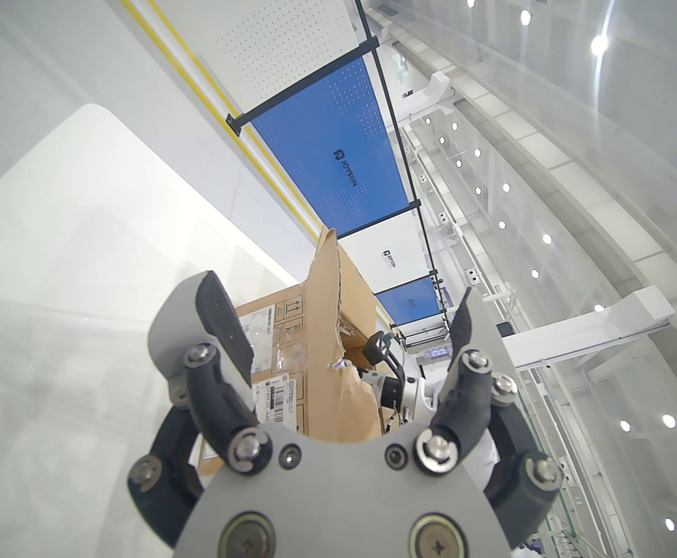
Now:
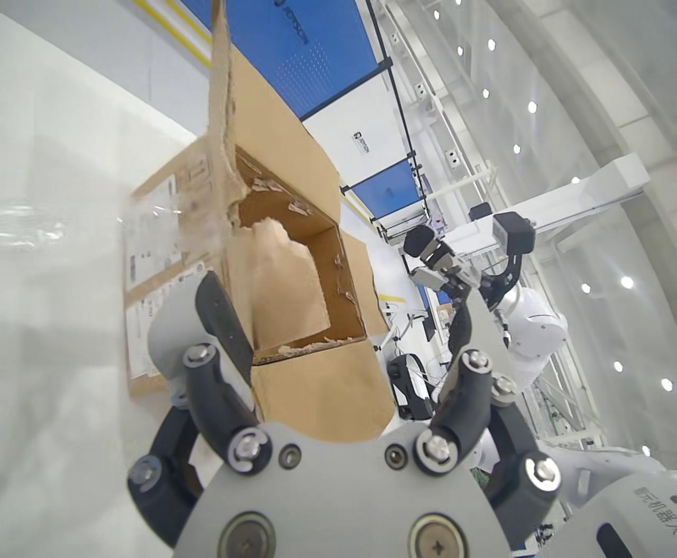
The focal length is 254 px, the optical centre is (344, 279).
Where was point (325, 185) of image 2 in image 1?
[366, 311]
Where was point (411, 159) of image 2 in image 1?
[433, 276]
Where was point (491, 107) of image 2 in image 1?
[507, 236]
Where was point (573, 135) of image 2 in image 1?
[590, 265]
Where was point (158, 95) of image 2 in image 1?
[237, 211]
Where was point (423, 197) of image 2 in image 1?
[443, 311]
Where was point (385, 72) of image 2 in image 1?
[414, 208]
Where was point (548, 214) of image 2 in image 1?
[574, 340]
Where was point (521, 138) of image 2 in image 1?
[538, 264]
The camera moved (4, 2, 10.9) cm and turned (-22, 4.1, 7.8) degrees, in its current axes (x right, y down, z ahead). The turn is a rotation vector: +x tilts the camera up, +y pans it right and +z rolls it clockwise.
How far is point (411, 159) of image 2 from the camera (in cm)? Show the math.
In image 1: (433, 276)
Lens distortion: small
With the camera's turn undone = (433, 276) rotated by (22, -4.1, -7.8) degrees = (412, 162)
Disparity in y = 162 − 159 = 3 px, too small to triangulate
Depth by eye ≈ 351.2 cm
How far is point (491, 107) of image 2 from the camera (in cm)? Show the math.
In image 1: (507, 236)
Lens distortion: too large to triangulate
Depth by eye ≈ 715.7 cm
